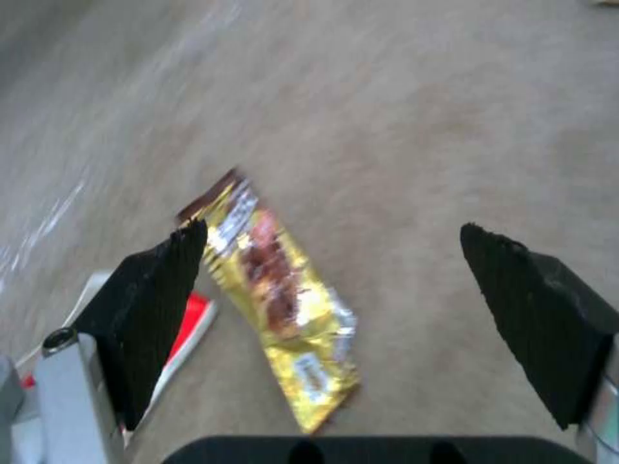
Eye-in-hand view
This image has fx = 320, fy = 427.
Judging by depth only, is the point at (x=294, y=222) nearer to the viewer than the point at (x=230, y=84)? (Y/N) Y.
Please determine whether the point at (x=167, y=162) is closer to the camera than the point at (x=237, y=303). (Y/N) N.
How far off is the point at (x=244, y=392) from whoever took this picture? 274 millimetres.
